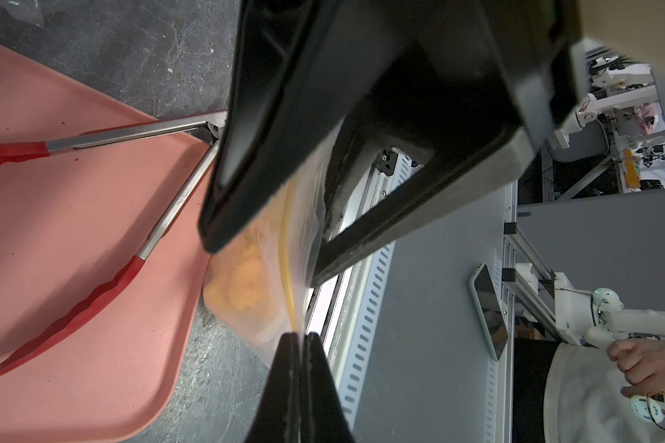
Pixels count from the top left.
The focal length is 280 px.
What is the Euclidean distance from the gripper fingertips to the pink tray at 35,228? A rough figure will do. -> 208 millimeters
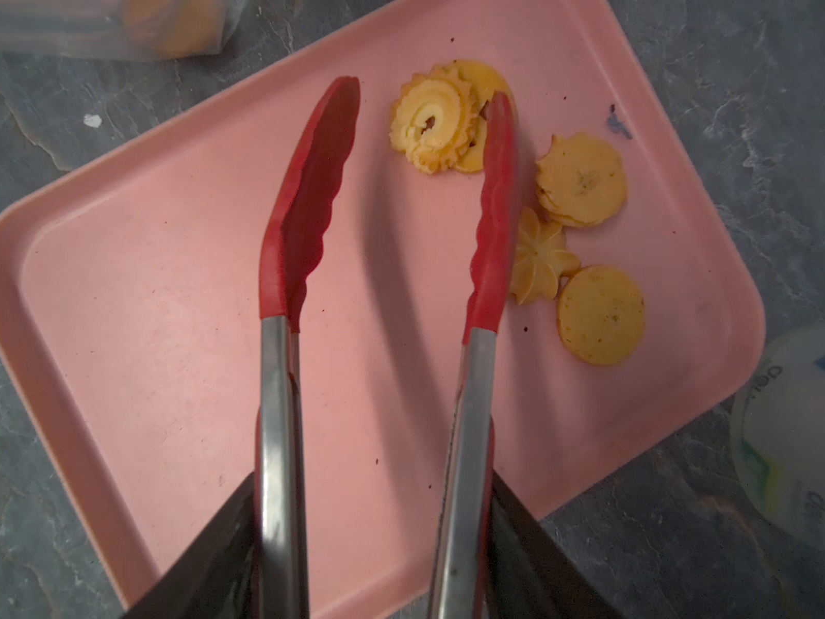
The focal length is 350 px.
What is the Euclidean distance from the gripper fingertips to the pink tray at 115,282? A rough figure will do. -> 146 millimeters
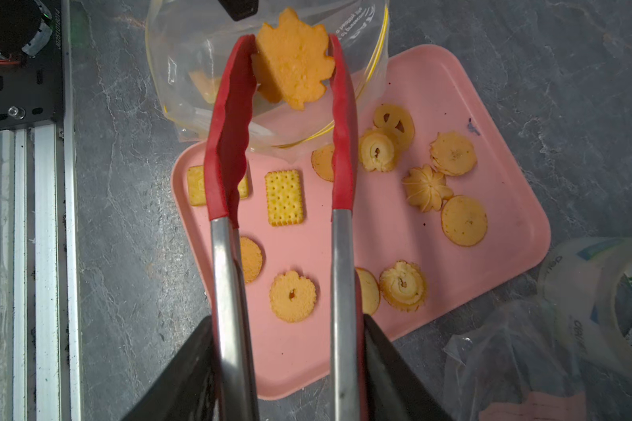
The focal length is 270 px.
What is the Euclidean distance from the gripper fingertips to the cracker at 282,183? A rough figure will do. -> 163 millimeters
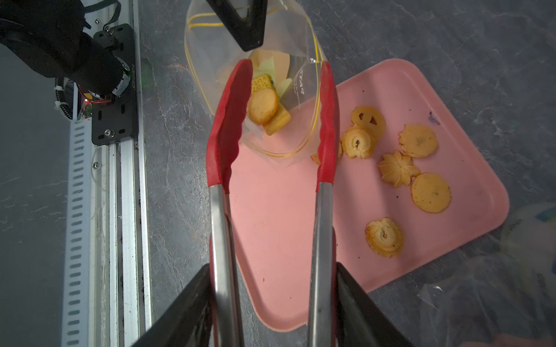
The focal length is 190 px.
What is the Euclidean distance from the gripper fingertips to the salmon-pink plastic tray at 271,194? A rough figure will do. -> 160 millimeters
